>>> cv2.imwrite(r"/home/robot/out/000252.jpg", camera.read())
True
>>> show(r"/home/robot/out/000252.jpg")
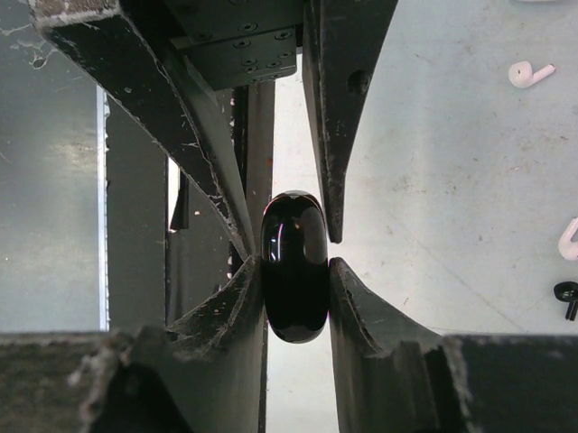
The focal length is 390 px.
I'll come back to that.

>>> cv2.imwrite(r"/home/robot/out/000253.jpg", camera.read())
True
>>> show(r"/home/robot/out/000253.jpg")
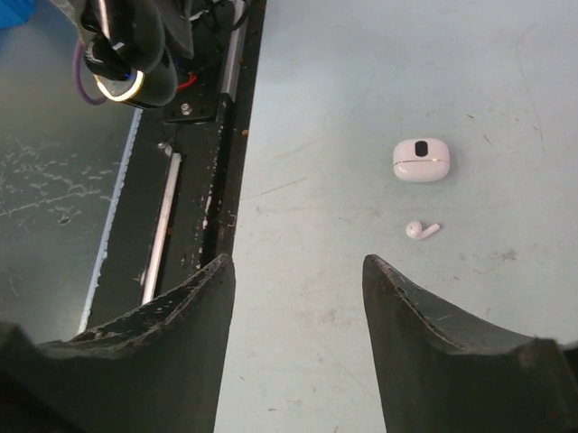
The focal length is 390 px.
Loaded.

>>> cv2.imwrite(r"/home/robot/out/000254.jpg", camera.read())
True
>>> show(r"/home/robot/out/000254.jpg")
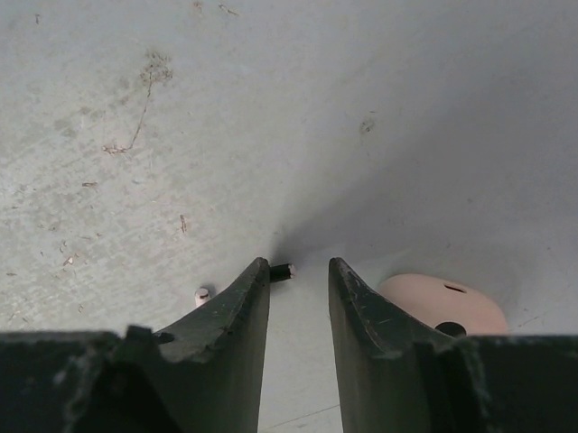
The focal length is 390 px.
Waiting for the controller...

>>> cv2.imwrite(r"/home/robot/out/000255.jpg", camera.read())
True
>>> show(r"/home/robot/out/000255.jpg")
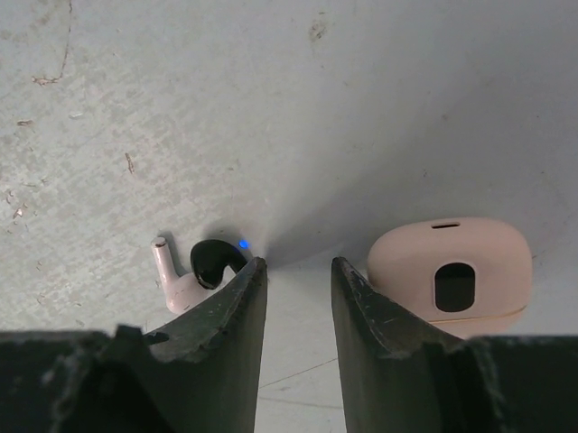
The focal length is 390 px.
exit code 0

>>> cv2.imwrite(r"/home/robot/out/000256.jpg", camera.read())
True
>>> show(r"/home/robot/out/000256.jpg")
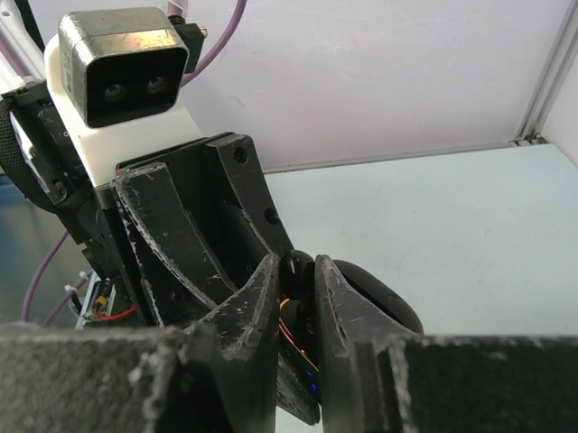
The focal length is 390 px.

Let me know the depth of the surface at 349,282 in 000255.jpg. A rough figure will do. 4 inches, roughly.
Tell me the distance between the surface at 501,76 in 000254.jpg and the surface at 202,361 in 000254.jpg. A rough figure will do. The distance is about 5 inches.
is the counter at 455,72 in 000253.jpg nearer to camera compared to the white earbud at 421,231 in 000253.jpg No.
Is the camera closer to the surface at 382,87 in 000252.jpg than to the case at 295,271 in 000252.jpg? No.
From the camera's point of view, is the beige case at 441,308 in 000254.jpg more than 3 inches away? Yes.
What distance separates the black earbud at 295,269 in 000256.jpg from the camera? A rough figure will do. 6 inches, roughly.
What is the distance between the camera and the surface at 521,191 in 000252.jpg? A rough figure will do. Maybe 11 inches.
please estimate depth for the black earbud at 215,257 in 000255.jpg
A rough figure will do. Estimated at 6 inches.
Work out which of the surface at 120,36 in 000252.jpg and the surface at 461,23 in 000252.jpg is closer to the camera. The surface at 120,36 in 000252.jpg is nearer the lens.
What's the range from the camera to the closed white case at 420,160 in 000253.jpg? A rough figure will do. 15 inches.
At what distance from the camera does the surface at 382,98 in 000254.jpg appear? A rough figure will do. Approximately 5 inches.
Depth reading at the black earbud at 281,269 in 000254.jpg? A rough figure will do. Around 6 inches.
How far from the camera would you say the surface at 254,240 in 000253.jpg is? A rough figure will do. It's about 16 inches away.
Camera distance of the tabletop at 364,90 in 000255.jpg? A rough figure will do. 5 inches from the camera.
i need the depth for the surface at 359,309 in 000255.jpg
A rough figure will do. I'd estimate 4 inches.
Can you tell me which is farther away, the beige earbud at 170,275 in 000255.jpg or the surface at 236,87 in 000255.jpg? The beige earbud at 170,275 in 000255.jpg, it's more distant.
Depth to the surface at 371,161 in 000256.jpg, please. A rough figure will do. The surface at 371,161 in 000256.jpg sits about 32 inches away.
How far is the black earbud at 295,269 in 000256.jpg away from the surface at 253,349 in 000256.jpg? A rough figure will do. Looks like 3 inches.
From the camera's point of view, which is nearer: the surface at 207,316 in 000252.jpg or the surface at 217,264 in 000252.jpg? That's the surface at 207,316 in 000252.jpg.
